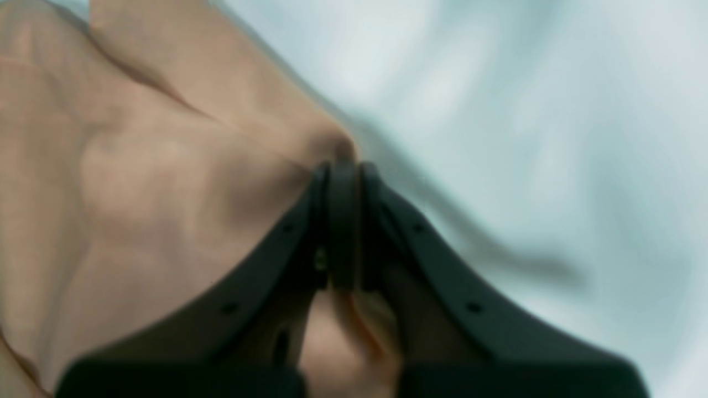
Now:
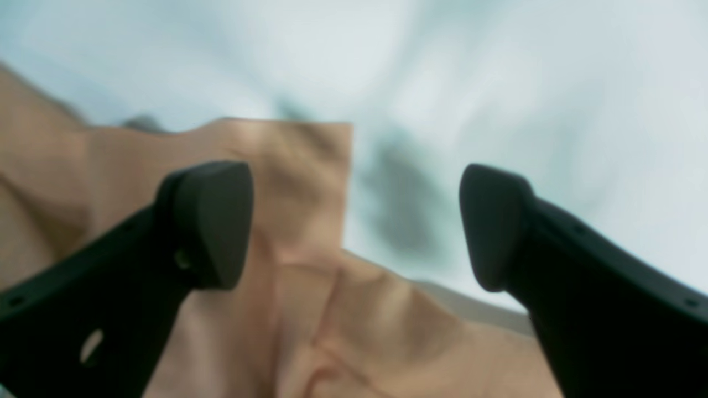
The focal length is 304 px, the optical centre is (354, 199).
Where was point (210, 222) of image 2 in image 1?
on the gripper
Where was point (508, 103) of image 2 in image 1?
[564, 177]
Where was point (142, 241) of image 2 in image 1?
on the gripper
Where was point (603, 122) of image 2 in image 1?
out of view
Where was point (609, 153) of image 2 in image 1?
out of view
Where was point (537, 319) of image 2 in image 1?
on the gripper
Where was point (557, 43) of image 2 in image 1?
[645, 79]
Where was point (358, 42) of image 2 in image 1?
[339, 96]
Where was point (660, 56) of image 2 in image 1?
out of view
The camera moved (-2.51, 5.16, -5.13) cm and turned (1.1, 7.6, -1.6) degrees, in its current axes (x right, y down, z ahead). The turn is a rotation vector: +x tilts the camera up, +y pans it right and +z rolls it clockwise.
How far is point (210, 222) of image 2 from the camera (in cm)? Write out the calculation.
Same point in image 1: it moves with the camera, so can't triangulate
Depth ≈ 7.5 cm
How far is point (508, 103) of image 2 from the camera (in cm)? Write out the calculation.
Same point in image 1: (564, 177)
Lens distortion: small
With the camera's turn undone = (564, 177) rotated by (-1.1, -7.6, 1.6) degrees = (509, 189)
Parallax in y = 189 - 103 = 86 px
Pixels from centre = 189 - 199 = -10 px
Depth = (focal length * move down - pixels from centre * move ahead) / parallax = (304 * 5.16 - (-10) * (-5.13)) / 86 = (1568.64 - 51.3) / 86 = 1517.34 / 86 = 17.6 cm
